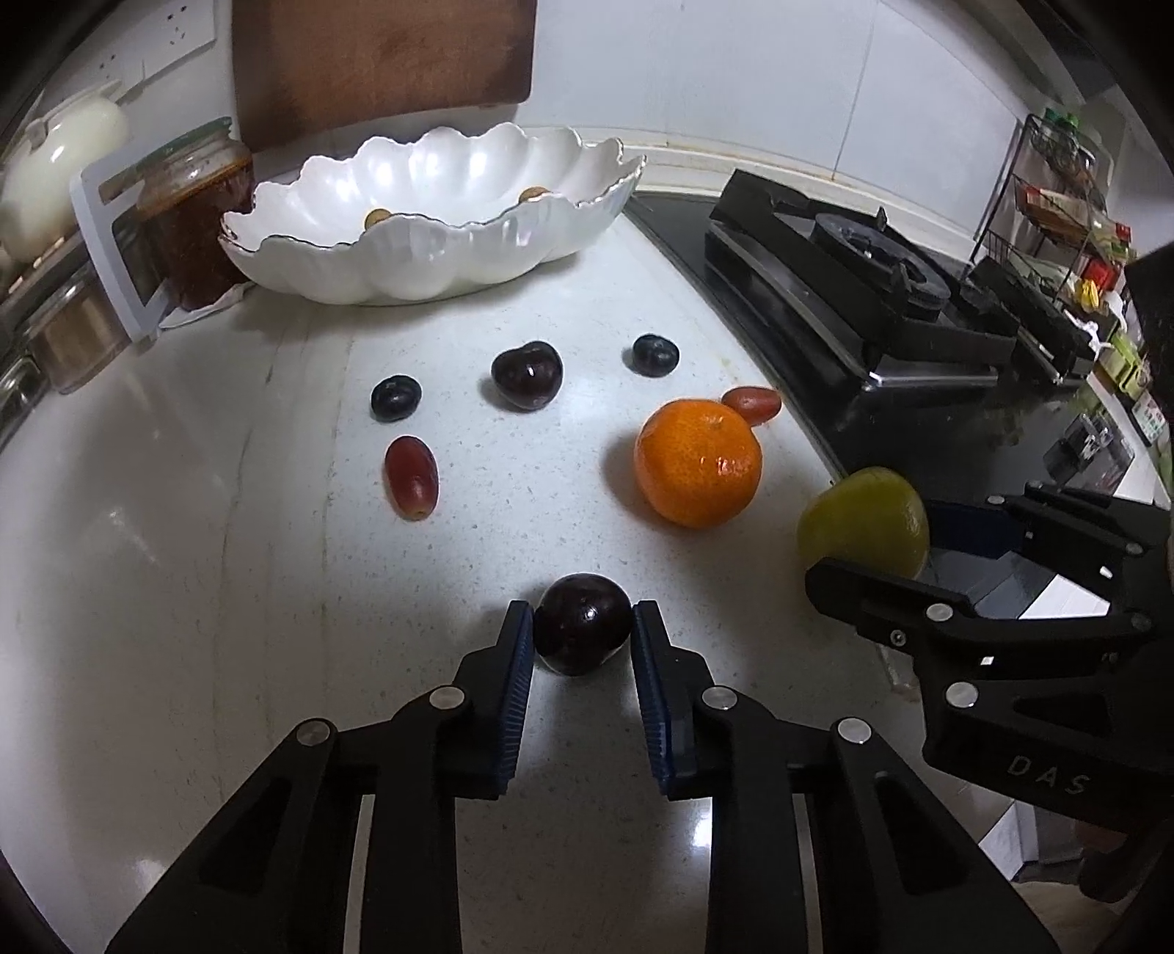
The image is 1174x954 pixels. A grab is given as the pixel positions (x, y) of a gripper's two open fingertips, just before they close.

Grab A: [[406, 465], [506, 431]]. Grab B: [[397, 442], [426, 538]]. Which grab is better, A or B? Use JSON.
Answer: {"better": "B", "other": "finger_hits_object"}

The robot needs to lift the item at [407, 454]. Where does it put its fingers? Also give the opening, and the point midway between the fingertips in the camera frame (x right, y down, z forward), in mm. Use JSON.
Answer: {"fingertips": [[366, 502], [467, 465]], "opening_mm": 40, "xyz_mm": [-60, -5, 156]}

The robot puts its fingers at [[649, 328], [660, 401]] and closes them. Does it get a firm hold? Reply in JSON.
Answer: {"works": true}

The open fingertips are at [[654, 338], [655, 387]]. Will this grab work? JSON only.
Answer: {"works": true}

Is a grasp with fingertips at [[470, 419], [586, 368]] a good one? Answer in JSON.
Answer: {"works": true}

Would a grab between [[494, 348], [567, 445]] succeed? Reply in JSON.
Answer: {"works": false, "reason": "blocked"}

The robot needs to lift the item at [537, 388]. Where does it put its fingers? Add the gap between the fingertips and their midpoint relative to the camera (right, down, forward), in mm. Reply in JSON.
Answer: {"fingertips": [[446, 393], [608, 390]], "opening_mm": 68, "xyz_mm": [-23, -45, 184]}

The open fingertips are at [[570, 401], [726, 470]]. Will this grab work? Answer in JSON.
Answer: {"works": false, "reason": "finger_hits_object"}

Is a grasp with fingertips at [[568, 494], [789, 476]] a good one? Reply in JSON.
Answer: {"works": true}

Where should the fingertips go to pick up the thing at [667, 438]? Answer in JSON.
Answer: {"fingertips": [[605, 447], [772, 522]]}

